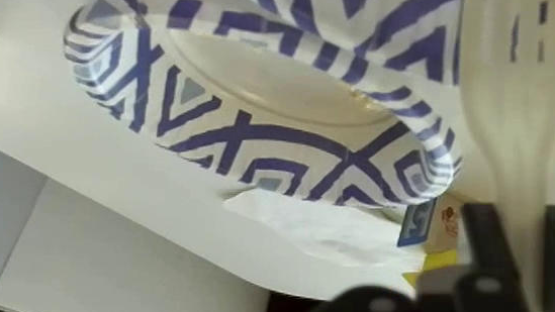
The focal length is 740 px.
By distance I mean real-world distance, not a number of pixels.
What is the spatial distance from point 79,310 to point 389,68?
1.01 metres

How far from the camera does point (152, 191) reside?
56.8cm

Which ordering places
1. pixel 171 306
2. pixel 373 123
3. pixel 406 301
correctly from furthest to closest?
pixel 171 306 → pixel 373 123 → pixel 406 301

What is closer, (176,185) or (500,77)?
(500,77)

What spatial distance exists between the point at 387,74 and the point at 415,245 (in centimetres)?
18.4

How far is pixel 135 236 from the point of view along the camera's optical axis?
1207 mm

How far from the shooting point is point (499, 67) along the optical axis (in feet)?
0.55

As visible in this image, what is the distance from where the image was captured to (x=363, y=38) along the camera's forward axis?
19.9cm

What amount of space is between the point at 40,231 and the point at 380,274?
653 millimetres

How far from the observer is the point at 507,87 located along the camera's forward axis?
166 millimetres

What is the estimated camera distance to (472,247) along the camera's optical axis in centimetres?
14.4

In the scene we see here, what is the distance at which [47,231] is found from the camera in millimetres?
1093

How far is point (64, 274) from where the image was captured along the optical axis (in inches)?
43.69

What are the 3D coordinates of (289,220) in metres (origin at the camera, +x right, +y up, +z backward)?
(0.009, -0.045, -0.517)

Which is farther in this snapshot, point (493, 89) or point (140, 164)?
point (140, 164)

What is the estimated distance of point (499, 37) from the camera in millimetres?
171

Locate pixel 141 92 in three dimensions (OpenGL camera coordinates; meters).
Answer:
(-0.055, 0.026, -0.317)

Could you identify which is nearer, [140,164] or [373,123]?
[373,123]

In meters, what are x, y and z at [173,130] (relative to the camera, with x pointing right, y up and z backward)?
(-0.044, 0.011, -0.334)

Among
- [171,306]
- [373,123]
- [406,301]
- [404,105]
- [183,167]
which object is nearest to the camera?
[406,301]

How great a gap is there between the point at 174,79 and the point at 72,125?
0.573ft

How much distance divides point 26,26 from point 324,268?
0.35m

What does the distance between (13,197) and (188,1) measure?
944 mm
